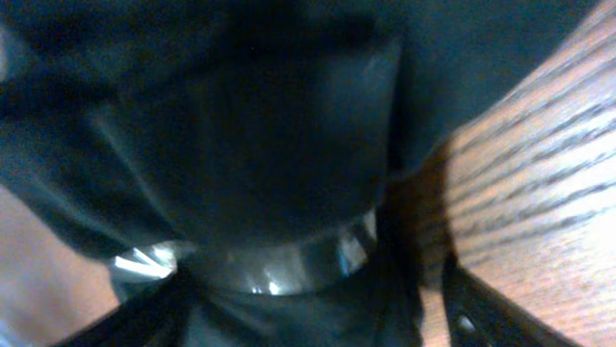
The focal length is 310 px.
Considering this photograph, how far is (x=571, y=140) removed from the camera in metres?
0.069

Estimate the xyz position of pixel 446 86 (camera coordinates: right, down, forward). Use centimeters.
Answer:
(3.0, -1.8, 6.6)

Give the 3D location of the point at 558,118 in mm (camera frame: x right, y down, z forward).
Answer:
(56, -12, 68)

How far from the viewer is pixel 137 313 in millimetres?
67

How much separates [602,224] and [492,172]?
27 millimetres

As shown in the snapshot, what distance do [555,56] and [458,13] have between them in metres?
0.023

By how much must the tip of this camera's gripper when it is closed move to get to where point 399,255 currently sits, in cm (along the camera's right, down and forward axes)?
(3.0, -0.9, 0.3)

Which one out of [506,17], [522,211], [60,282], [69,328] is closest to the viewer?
[506,17]

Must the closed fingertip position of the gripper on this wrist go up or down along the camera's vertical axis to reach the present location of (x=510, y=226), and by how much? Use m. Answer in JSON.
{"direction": "up", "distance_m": 0.020}

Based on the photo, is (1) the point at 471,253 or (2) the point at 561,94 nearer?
(2) the point at 561,94

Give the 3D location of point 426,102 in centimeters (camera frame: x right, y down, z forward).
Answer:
(2.6, -1.5, 6.8)

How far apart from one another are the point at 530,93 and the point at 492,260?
1.82 inches

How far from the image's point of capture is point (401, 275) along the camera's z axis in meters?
0.099

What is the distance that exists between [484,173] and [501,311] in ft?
0.105

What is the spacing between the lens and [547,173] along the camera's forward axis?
0.240 feet

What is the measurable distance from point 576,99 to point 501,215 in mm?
31

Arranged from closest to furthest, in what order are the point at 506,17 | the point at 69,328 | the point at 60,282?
the point at 506,17 < the point at 60,282 < the point at 69,328

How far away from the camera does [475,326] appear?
0.247 feet

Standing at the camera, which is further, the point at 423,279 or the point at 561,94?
the point at 423,279

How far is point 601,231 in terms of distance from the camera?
0.074 metres

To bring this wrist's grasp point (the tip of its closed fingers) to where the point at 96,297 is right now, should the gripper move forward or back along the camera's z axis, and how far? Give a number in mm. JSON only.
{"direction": "forward", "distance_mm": 92}

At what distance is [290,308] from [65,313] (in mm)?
221

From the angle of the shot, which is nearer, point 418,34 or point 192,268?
point 418,34

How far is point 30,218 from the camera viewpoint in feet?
0.572

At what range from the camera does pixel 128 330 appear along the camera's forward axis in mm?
63

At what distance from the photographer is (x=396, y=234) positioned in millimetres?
95

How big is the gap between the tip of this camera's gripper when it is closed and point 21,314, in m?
0.286
